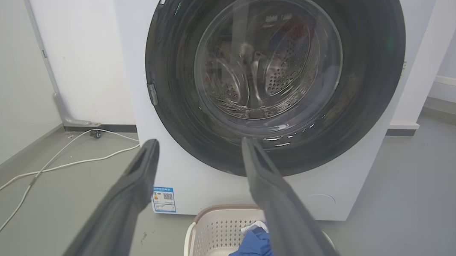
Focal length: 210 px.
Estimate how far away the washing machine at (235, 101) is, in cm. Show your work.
Actual size ≈ 60.2 cm
Endpoints: (132, 101), (397, 101)
Size in the image = 397 − 132 = 265 px
Distance from the camera = focal length × actual size ÷ size in the image = 210 × 60.2 ÷ 265 = 47.7 cm
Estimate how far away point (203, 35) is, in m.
0.426
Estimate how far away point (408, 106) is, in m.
1.051
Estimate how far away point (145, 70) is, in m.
0.433
